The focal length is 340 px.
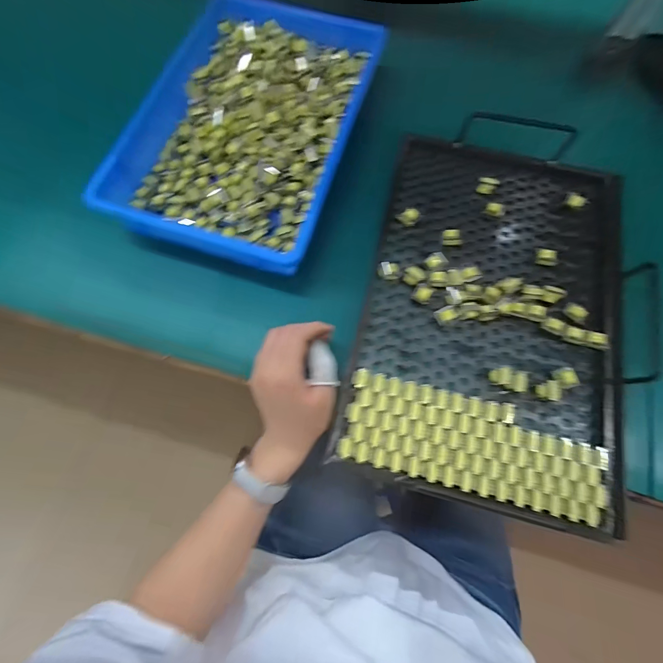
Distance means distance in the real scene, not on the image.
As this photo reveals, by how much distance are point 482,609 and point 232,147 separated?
2.041 feet

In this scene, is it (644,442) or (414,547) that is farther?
(414,547)

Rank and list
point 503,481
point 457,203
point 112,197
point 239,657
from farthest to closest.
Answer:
1. point 457,203
2. point 112,197
3. point 503,481
4. point 239,657

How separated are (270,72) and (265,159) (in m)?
0.125

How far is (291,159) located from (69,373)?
0.714 metres

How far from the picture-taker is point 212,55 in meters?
0.444

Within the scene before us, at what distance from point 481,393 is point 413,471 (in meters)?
0.109

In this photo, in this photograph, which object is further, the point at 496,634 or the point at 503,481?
the point at 496,634

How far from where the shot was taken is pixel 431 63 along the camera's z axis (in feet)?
1.699

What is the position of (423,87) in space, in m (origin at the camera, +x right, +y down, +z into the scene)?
(0.147, -0.391, 0.540)

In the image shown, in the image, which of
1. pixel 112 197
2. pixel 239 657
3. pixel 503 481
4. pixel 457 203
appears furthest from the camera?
pixel 457 203

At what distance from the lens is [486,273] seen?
1.336ft

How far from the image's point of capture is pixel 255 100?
0.422 meters

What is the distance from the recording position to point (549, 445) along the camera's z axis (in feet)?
1.108

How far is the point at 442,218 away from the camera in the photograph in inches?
16.73

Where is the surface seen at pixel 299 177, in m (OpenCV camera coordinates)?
(-0.039, -0.191, 0.417)

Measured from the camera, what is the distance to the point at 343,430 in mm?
345

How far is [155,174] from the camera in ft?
1.346

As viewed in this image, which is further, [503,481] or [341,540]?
[341,540]

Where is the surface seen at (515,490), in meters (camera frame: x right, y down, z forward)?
(0.173, 0.149, 0.327)

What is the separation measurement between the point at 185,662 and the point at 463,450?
0.986 ft

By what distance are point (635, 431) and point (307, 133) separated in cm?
49.6

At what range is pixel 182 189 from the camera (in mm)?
407
